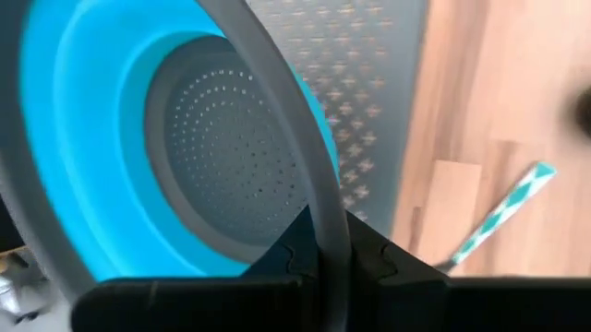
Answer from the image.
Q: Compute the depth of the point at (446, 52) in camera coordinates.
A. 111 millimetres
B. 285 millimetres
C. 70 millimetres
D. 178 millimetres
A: B. 285 millimetres
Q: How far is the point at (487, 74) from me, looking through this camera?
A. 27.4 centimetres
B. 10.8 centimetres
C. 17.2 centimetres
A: A. 27.4 centimetres
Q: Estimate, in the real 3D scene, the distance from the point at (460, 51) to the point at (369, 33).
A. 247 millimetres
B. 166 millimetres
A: B. 166 millimetres
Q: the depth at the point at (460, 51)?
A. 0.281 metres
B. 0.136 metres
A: A. 0.281 metres
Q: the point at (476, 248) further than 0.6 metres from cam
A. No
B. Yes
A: A. No
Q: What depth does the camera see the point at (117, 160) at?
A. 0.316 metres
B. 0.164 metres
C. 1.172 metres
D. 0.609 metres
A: B. 0.164 metres
